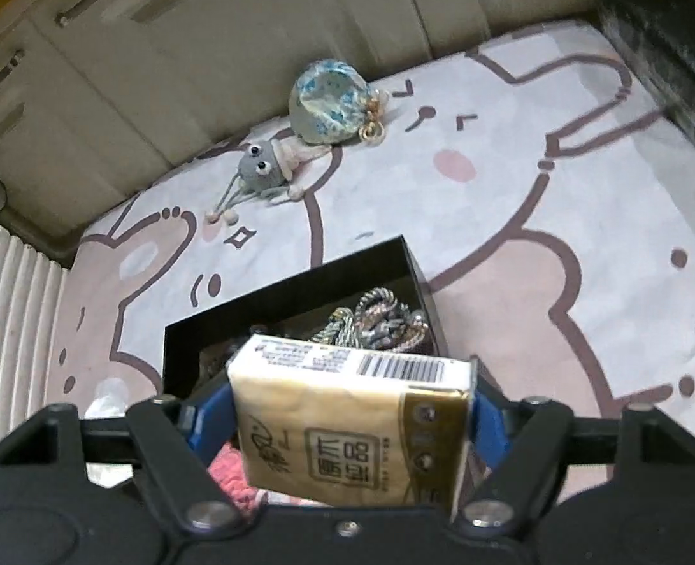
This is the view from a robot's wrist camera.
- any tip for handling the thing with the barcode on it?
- squeeze gently, it's soft and crushable
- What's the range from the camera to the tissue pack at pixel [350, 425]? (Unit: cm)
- 11.9 cm
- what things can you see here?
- a yellowish tissue pack, an open black box with braided cord in it, a grey plush toy with googly eyes, and a blue-and-white floral pouch, on a cartoon-print sheet.
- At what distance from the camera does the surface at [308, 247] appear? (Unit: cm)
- 41.9 cm
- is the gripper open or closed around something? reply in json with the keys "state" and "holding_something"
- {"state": "closed", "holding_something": true}
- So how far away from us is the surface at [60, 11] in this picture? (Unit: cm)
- 34.6 cm
